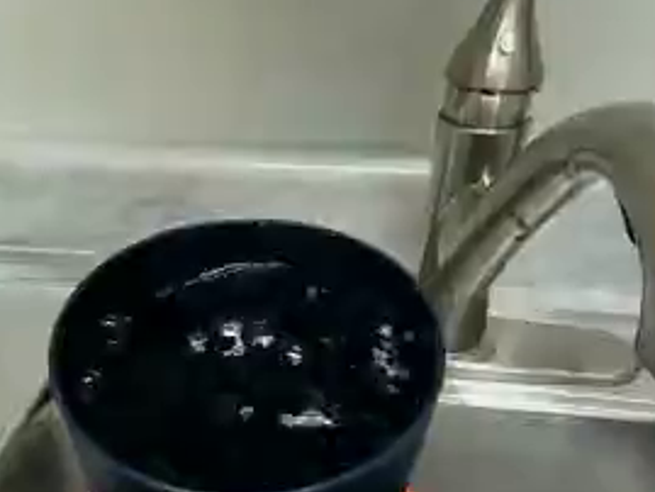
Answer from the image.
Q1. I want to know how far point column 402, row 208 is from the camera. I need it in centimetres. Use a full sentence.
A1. In this image, the depth of point column 402, row 208 is roughly 46.2 centimetres.

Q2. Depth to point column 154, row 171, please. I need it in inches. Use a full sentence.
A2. Measured from the camera, point column 154, row 171 is 18.2 inches away.

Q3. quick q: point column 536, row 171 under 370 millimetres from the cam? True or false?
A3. true

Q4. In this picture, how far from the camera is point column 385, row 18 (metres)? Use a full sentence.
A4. From where the picture was taken, point column 385, row 18 is about 0.427 metres away.

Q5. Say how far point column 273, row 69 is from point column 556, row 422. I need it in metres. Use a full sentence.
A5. A string stretched from point column 273, row 69 to point column 556, row 422 would measure 0.307 metres.

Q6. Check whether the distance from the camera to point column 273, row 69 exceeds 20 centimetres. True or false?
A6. true

